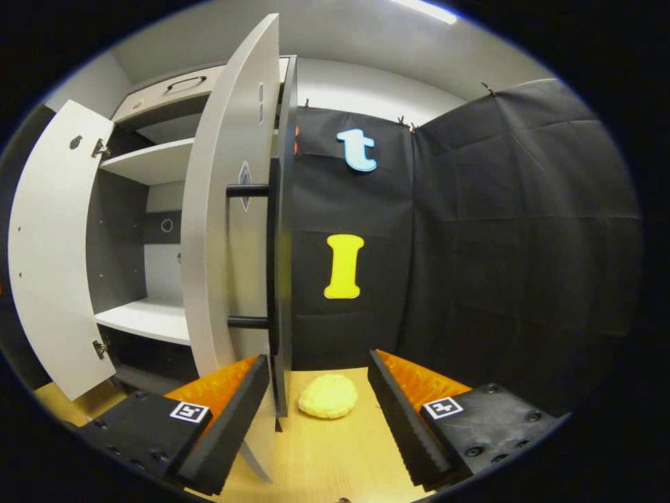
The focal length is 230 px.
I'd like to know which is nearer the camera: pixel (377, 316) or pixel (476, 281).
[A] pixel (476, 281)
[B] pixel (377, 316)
A
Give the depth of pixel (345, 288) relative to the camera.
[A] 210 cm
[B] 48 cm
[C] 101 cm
C
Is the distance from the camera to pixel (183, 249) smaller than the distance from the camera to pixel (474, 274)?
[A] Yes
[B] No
A
